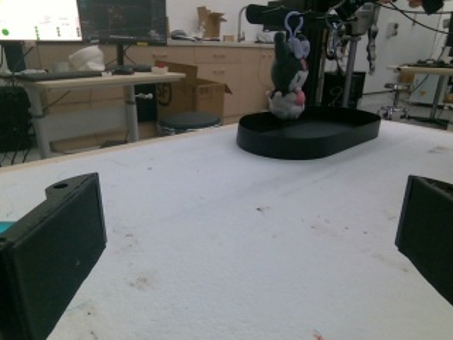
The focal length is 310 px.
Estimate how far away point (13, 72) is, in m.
1.453
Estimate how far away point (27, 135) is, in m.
2.362
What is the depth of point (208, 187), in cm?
32.6
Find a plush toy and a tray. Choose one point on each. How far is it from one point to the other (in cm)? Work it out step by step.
Plush toy: pixel (289, 67), depth ≈ 51.2 cm
Tray: pixel (322, 142), depth ≈ 40.9 cm
Gap across the image ≈ 13.6 cm
Depth gap = 51.2 − 40.9 = 10.3 cm
Distance = √(gap across the image² + depth gap²) = √(13.6² + 10.3²) = 17.1 cm
